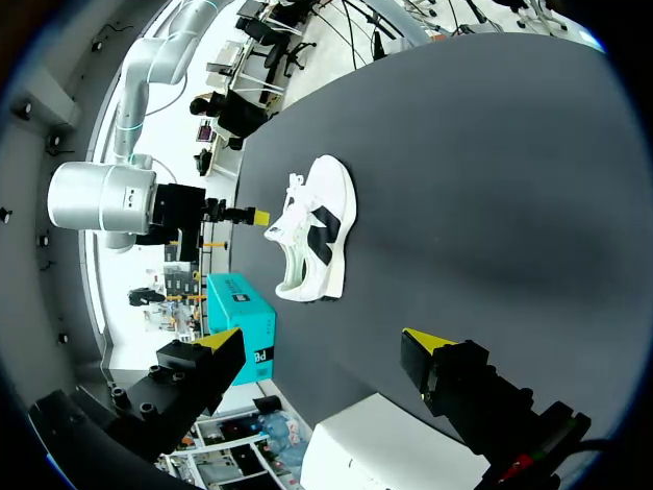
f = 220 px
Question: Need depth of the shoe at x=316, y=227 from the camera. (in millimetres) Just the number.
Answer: 384

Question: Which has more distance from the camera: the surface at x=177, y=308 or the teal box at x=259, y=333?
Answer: surface at x=177, y=308

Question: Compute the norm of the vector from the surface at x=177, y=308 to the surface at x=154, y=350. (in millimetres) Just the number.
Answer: 944

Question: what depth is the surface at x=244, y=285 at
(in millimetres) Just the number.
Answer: 812

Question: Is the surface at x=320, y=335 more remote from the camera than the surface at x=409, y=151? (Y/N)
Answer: Y

